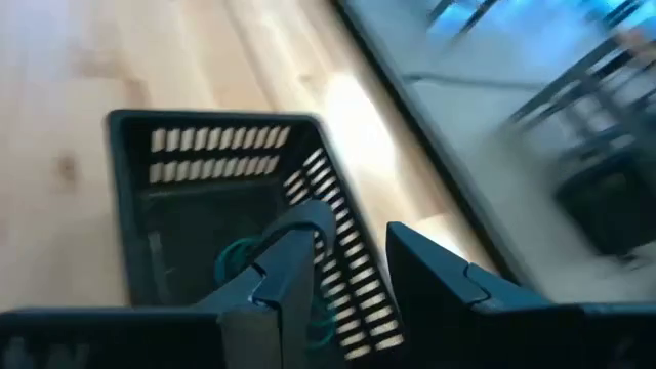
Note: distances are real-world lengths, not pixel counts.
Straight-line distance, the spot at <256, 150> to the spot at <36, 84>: 133mm.
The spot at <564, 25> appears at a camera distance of 3787mm.
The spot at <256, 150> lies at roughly 201mm from the camera.
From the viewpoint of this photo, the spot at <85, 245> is 162mm away.
